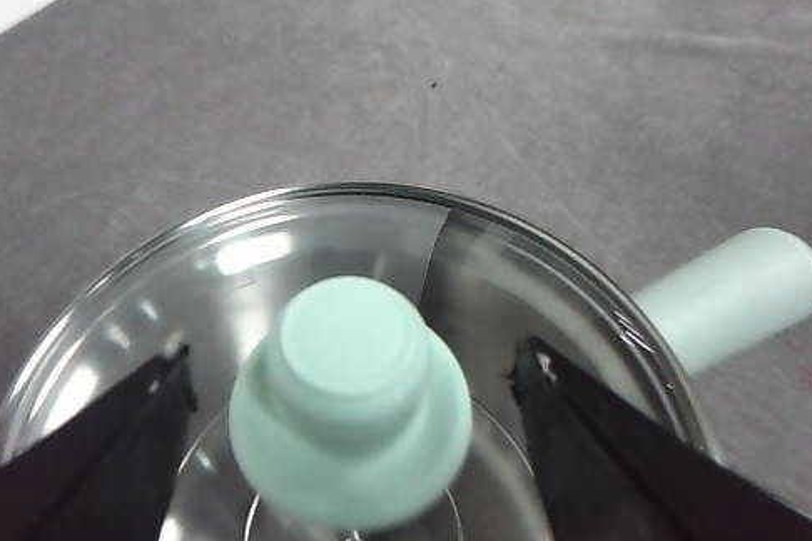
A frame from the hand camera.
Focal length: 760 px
Side offset from my fingertips to the lid at (492, 281), in centimetres?
Answer:
right 3.8
After going 3.7 cm forward, am I still short of the lid at (492, 281)?
Answer:
yes
